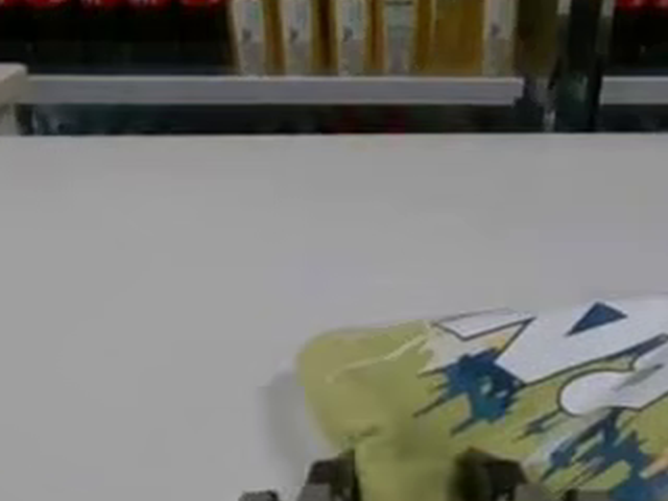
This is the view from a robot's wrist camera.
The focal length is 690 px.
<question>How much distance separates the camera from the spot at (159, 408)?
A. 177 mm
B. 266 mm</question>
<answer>B</answer>
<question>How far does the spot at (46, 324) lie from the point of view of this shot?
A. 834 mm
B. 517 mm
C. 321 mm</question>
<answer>C</answer>
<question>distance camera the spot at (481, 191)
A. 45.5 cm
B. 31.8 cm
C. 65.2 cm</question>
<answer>A</answer>
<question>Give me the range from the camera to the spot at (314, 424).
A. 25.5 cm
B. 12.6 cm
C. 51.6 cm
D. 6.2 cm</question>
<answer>A</answer>
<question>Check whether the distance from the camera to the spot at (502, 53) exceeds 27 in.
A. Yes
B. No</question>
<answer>A</answer>
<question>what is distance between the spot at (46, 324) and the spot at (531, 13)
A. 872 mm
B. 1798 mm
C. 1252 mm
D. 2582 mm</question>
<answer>A</answer>
